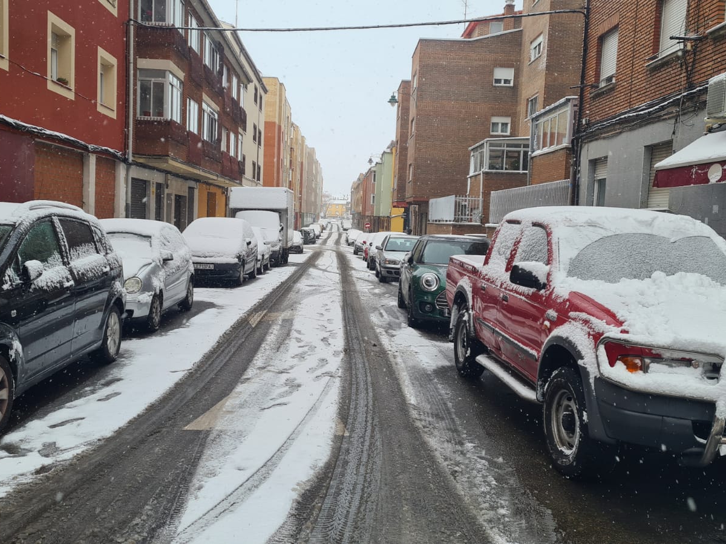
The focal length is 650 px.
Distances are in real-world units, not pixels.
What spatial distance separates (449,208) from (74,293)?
1157 inches

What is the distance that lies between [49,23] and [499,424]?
14.2 m

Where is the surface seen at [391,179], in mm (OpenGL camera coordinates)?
(3118, 10140, -72045)

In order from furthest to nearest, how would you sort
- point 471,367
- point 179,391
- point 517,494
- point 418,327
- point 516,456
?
point 418,327 > point 471,367 > point 179,391 > point 516,456 > point 517,494

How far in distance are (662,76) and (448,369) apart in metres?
8.68

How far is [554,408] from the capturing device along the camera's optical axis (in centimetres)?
455

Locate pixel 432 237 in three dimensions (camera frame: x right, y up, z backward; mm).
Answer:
(1194, 603, -11415)

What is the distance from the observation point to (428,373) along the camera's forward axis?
737 centimetres

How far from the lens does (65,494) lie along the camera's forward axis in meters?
3.57

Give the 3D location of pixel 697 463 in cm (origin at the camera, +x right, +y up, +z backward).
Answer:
(181, -104, -367)

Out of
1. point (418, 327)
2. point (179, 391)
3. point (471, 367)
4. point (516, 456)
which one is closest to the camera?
point (516, 456)

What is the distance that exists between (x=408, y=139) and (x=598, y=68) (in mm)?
35370

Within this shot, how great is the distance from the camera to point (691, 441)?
3665mm

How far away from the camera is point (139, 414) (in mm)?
5186

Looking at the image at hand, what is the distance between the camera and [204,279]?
54.7ft

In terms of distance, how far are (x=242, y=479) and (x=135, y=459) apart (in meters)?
0.81

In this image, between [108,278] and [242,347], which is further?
[242,347]

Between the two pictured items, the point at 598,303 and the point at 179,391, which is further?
the point at 179,391

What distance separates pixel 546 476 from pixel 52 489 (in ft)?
10.0

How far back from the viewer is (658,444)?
3696mm

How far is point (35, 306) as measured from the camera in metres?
5.06

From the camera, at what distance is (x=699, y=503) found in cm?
402
